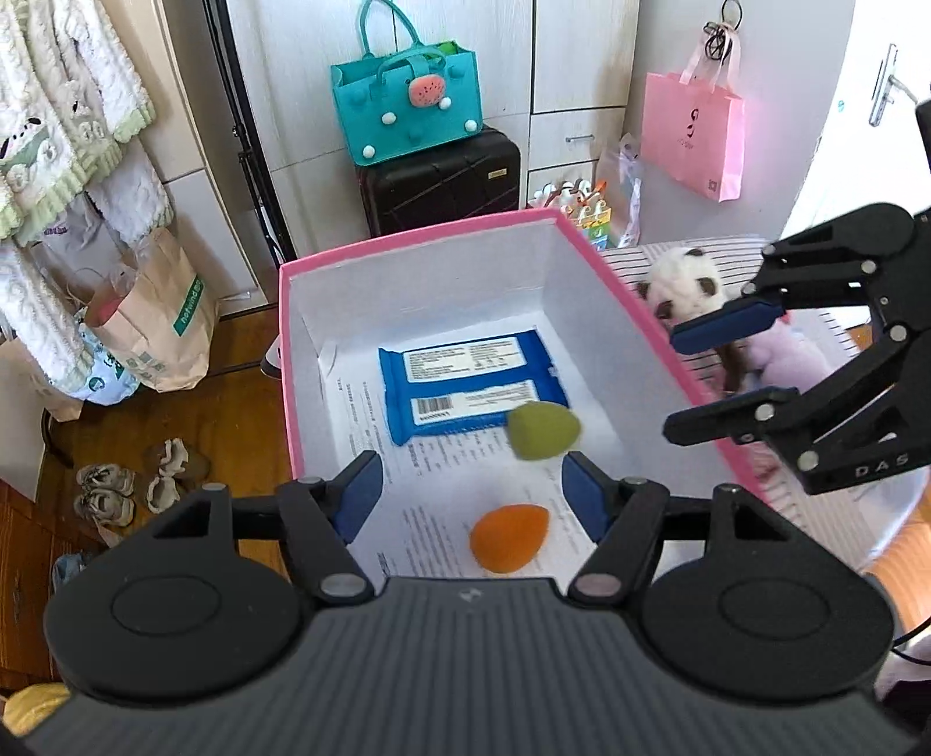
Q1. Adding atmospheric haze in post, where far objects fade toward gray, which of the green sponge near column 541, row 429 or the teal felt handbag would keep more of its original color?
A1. the green sponge

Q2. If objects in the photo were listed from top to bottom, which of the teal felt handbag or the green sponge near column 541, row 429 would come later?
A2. the green sponge

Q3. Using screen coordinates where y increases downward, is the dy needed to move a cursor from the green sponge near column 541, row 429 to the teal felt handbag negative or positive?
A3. negative

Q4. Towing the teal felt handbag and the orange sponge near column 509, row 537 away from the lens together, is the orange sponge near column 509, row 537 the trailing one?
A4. yes

